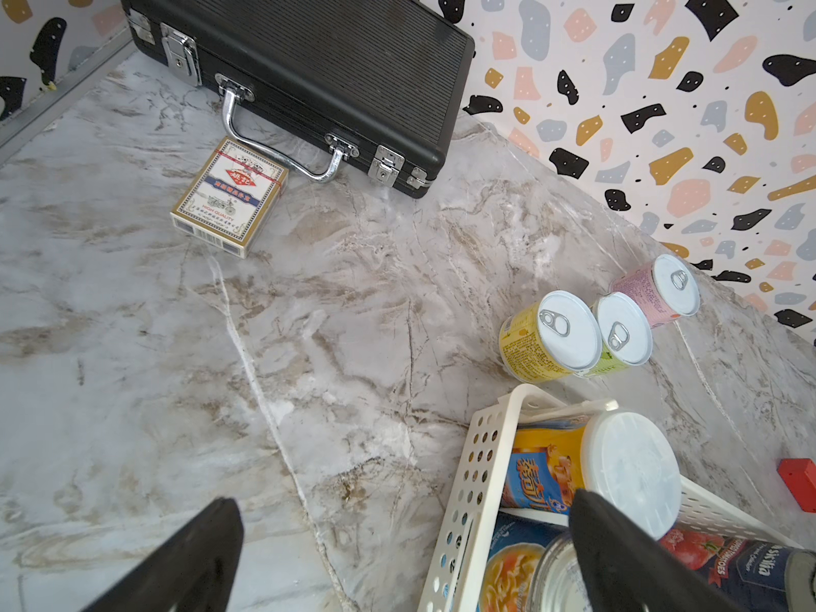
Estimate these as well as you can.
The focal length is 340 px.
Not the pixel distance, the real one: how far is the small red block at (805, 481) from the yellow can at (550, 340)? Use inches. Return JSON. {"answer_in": 17.5}
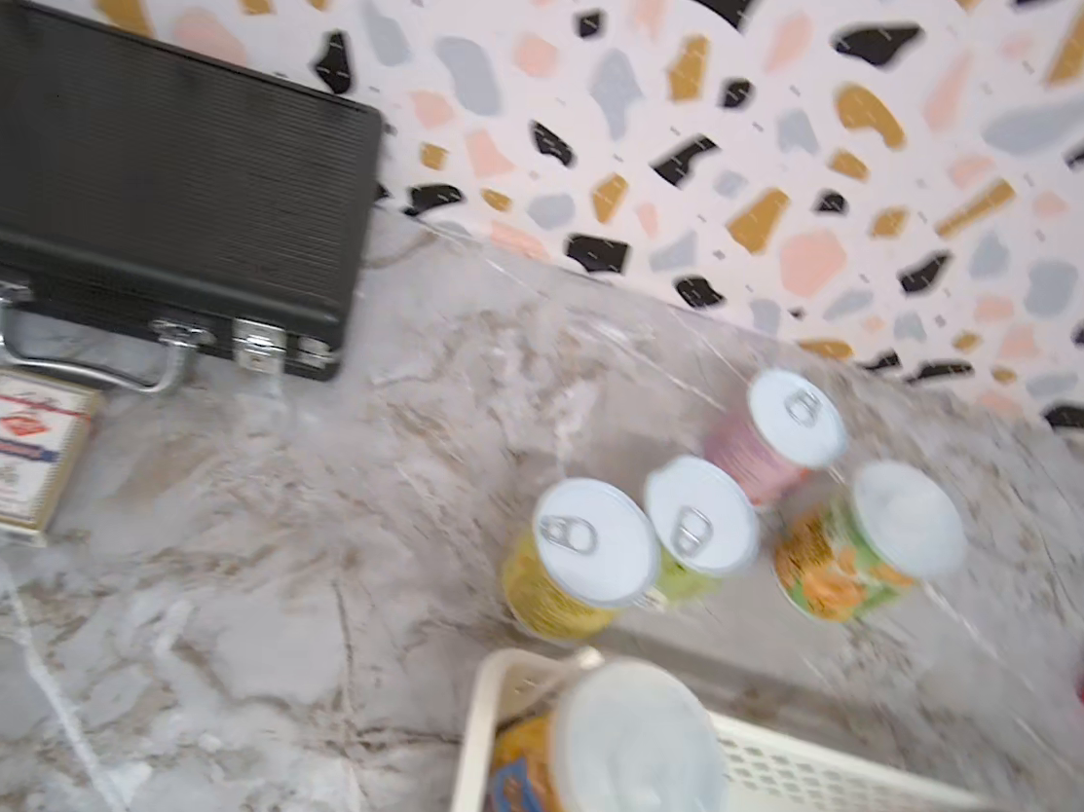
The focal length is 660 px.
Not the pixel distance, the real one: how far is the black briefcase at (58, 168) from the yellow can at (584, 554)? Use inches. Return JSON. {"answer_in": 14.7}
